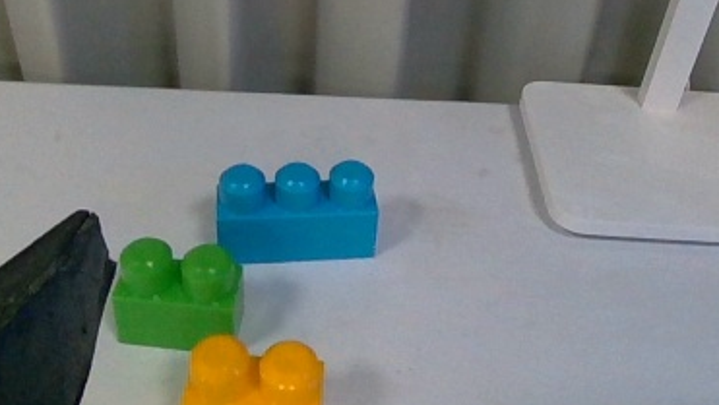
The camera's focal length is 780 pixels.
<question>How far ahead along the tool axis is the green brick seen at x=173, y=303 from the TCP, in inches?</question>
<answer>8.3 in</answer>
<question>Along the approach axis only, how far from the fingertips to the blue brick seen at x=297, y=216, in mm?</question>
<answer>282 mm</answer>
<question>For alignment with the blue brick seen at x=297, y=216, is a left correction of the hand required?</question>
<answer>yep</answer>
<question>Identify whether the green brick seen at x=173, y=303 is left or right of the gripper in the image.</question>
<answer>left</answer>
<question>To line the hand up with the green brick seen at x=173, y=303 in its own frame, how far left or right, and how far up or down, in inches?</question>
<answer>3.8 in to the left, then 8.8 in down</answer>
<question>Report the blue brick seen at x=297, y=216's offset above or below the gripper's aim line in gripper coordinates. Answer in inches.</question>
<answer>8.8 in down</answer>
